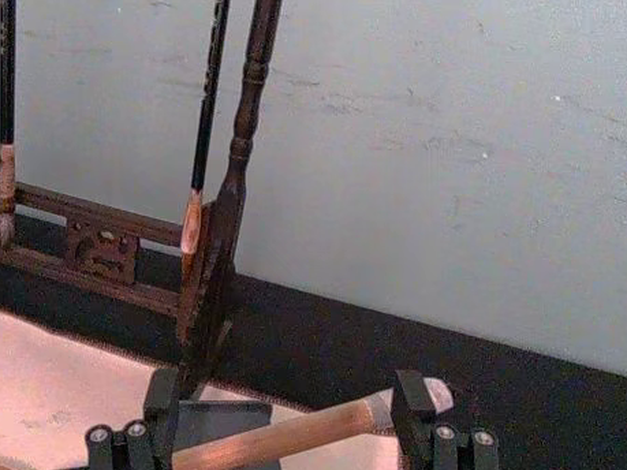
Operator: If I'm looking through this camera, how far away is the surface at 241,294? Tell me briefly.
Robot: 461 millimeters.
Operator: Check whether the distance from the camera to the surface at 519,194 exceeds 700 millimeters. Return a boolean.
Robot: False
Operator: The surface at 424,354 or the surface at 29,368, farther from camera? Answer in a sentence.
Robot: The surface at 424,354 is the farther one.
Operator: What depth would a depth sensor at the camera report for the surface at 611,335? Tell me briefly.
Robot: Estimated at 468 millimeters.
